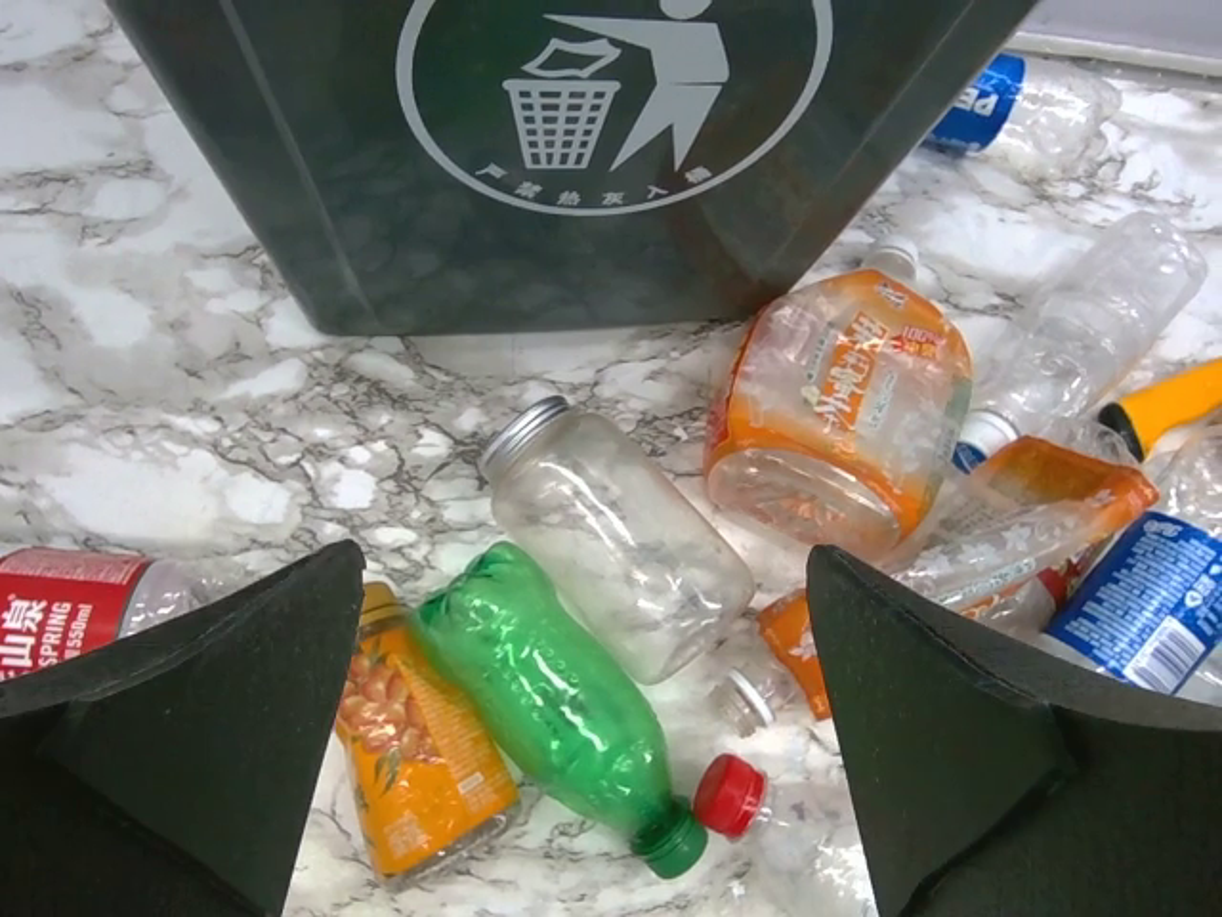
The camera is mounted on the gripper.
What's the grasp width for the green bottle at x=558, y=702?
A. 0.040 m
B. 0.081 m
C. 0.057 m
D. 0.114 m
C.
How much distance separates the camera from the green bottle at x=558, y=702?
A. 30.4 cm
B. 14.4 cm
A.
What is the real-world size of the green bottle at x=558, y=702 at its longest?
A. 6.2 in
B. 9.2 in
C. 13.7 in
A.
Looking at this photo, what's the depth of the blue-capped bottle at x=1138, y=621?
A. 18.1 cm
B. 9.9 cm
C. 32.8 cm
C.
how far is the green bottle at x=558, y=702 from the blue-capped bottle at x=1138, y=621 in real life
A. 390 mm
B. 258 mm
B.
